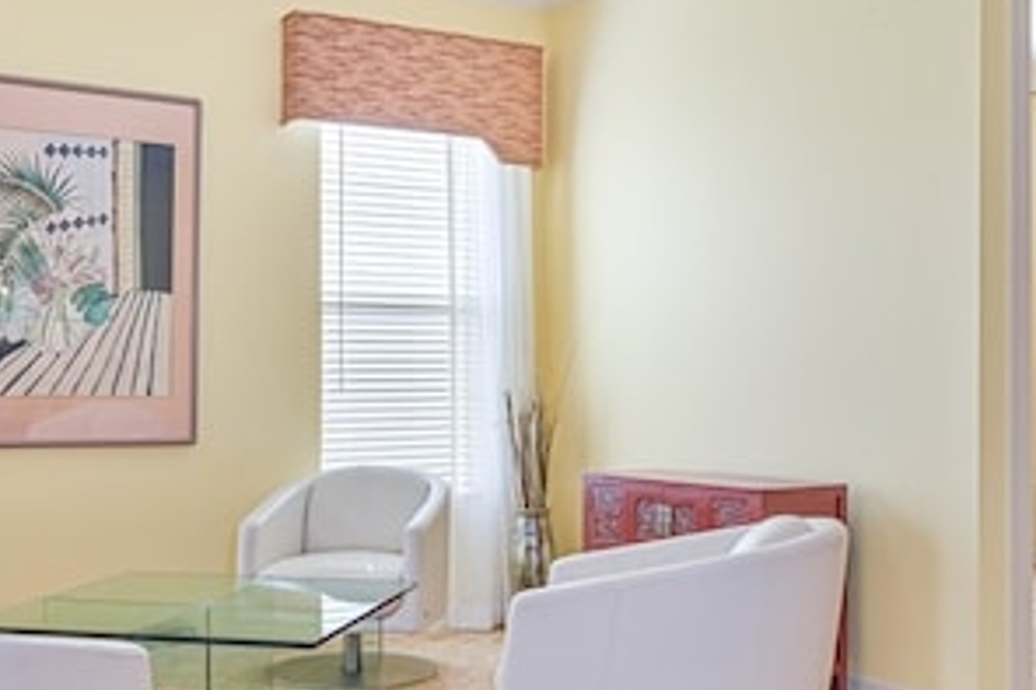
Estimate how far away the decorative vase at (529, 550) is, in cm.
594.1
